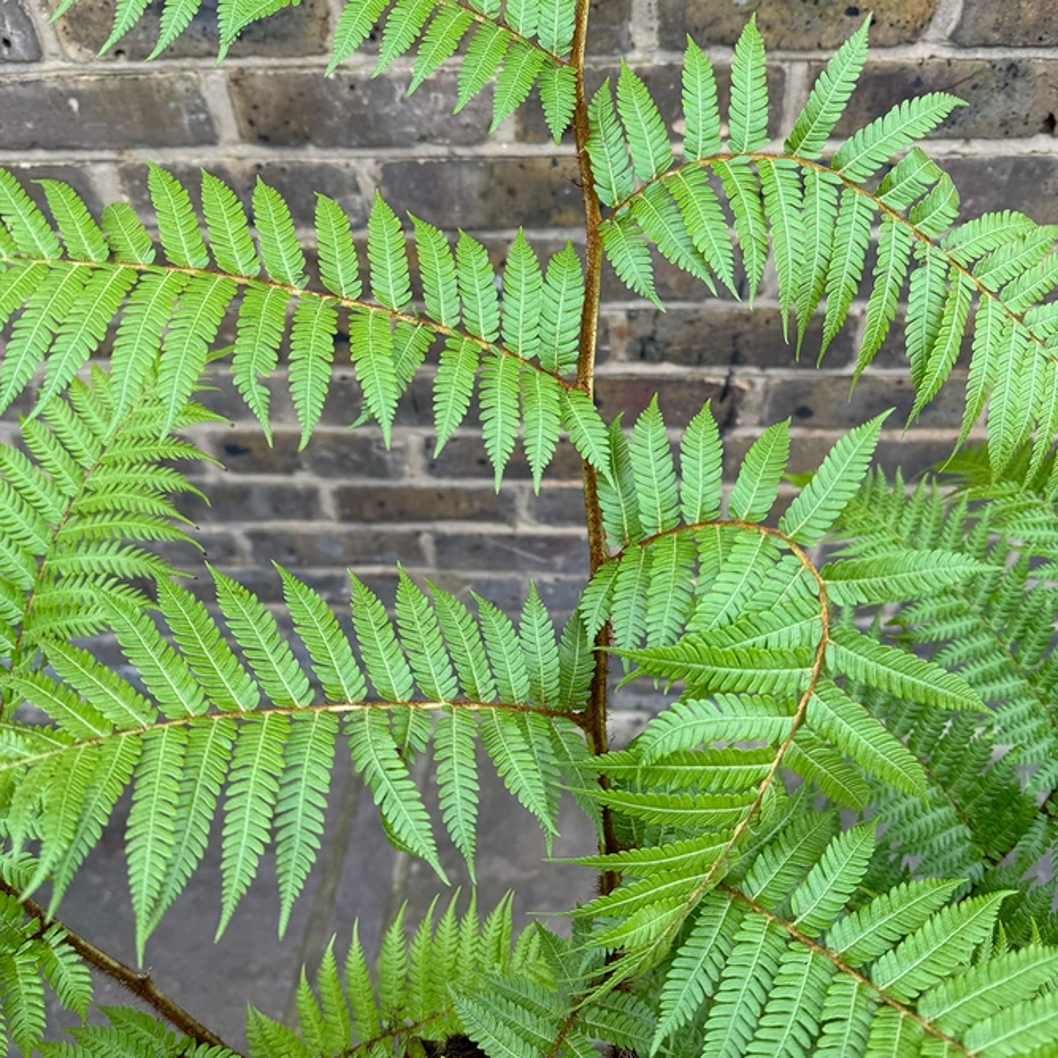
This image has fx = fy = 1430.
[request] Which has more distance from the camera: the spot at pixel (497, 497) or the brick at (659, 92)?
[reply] spot at pixel (497, 497)
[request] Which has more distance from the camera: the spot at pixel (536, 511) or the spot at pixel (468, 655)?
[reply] spot at pixel (536, 511)
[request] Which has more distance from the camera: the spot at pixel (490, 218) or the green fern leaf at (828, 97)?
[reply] spot at pixel (490, 218)
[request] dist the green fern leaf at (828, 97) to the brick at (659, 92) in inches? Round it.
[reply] 14
